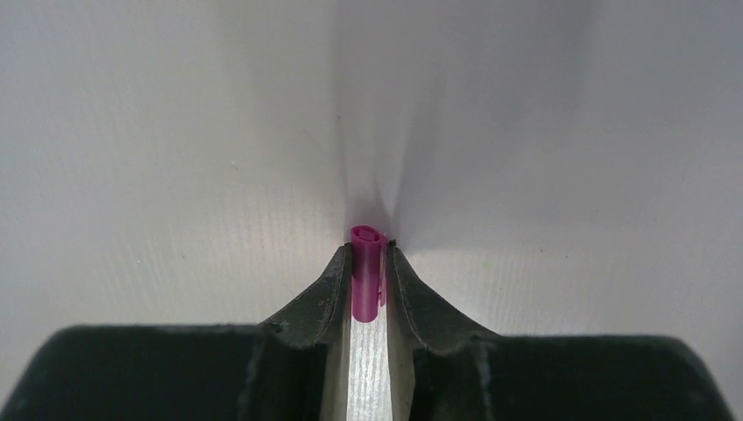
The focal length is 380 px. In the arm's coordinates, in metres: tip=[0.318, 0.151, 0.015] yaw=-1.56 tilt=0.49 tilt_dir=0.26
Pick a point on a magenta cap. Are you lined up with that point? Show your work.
Magenta cap: pixel (367, 239)
Where the gripper would land: (370, 253)
Offset right in the picture: about -0.002 m
Offset up in the picture: about 0.006 m
Picture right, in the arm's axes = (cos(yaw), sin(yaw)) = (cos(-1.56), sin(-1.56)) = (0.011, -1.000)
Picture up, in the arm's axes = (-sin(yaw), cos(yaw)) = (1.000, 0.011)
Move = offset right * picture right + offset up * picture up = -0.002 * (0.011, -1.000) + 0.006 * (1.000, 0.011) = (0.006, 0.002) m
Goal = tip + move = (0.318, 0.151) + (0.006, 0.002) = (0.324, 0.153) m
Length of the move = sqrt(0.006^2 + 0.002^2) = 0.006 m
Lined up (within 0.02 m)? 0.006 < 0.02, so yes
